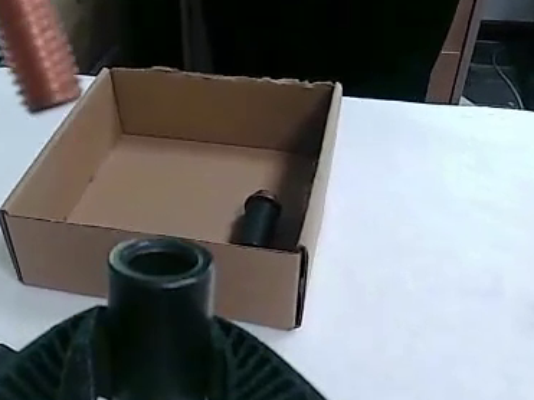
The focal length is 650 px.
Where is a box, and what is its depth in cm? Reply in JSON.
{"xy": [180, 186], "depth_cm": 40.5}
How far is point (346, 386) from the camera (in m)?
0.29
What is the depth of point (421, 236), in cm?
35.9
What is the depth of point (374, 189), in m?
0.39
